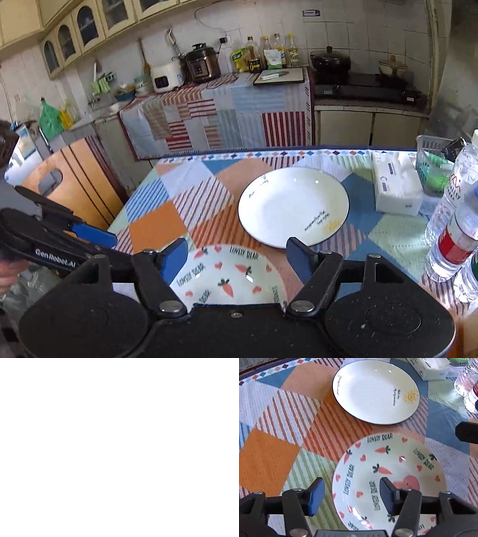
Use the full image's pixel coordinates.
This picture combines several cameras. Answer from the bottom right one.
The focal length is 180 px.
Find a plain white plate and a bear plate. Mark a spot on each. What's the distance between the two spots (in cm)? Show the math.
Plain white plate: at (376, 392), depth ≈ 41.7 cm
Bear plate: at (396, 468), depth ≈ 31.2 cm
Difference in the image plane ≈ 16.7 cm
Depth difference = 41.7 - 31.2 = 10.5 cm
Straight-line distance = sqrt(difference in the image plane^2 + depth difference^2) = sqrt(16.7^2 + 10.5^2) = 19.7 cm
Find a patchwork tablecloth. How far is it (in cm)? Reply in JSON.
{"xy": [261, 456], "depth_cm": 33.2}
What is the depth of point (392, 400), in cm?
40.6
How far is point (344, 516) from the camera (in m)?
0.249
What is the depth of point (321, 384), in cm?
42.9
